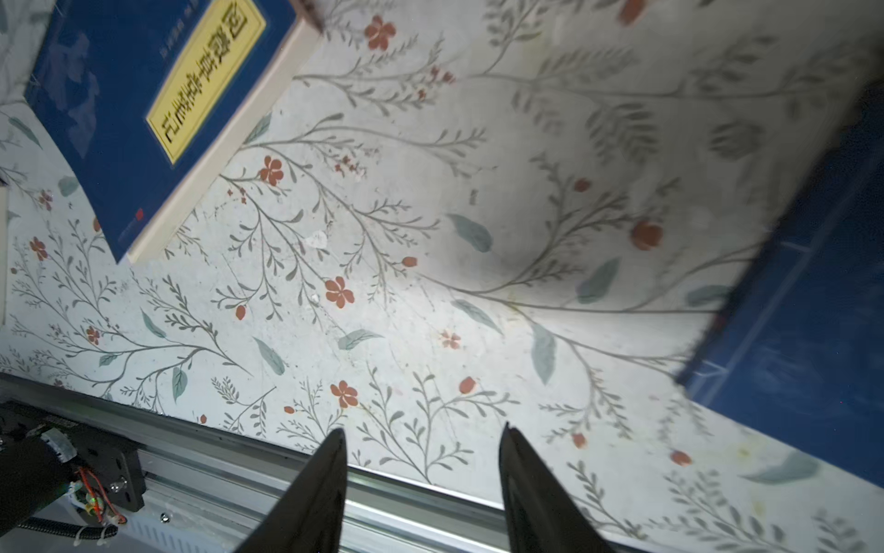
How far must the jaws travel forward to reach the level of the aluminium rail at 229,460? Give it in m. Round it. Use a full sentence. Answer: Along the tool axis, the aluminium rail at 229,460 sits beyond the tool tip by 0.09m.
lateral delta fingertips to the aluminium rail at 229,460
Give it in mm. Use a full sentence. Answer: The left/right displacement of the aluminium rail at 229,460 relative to the tool tip is 158mm to the left.
